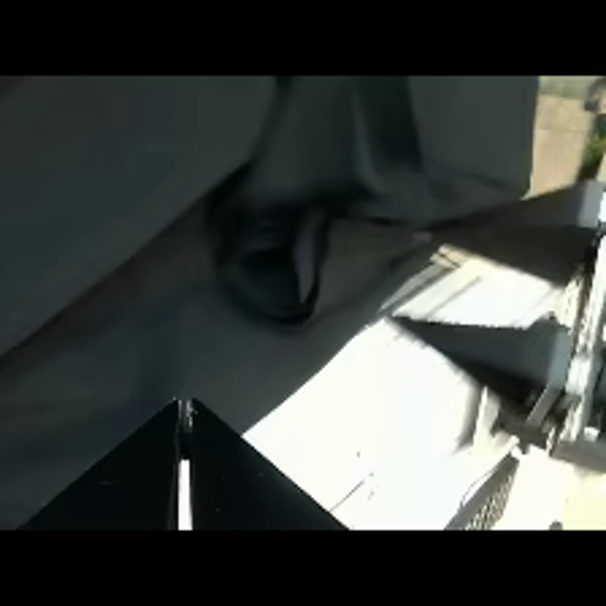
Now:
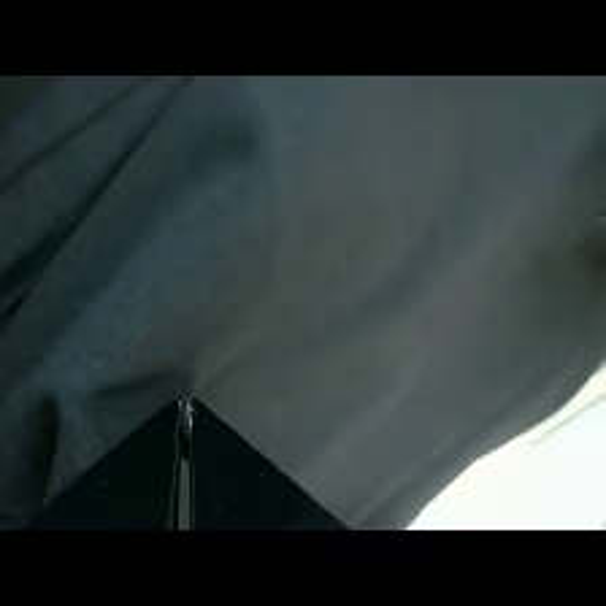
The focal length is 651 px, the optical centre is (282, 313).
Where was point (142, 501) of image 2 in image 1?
on the gripper
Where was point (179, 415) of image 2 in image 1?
on the gripper
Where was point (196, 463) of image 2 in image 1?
on the gripper
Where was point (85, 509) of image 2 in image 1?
on the gripper
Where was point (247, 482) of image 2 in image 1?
on the gripper
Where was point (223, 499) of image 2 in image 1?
on the gripper
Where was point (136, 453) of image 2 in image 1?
on the gripper
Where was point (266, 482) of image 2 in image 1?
on the gripper
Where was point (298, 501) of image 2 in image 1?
on the gripper
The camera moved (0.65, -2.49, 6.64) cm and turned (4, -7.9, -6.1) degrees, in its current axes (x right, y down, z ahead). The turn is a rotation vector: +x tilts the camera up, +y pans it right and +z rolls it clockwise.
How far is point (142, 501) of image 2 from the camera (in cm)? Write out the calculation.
Same point in image 1: it moves with the camera, so can't triangulate
Estimated depth ≈ 10.7 cm
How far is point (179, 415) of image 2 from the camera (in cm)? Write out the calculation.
Same point in image 1: it moves with the camera, so can't triangulate
Estimated depth ≈ 14.9 cm
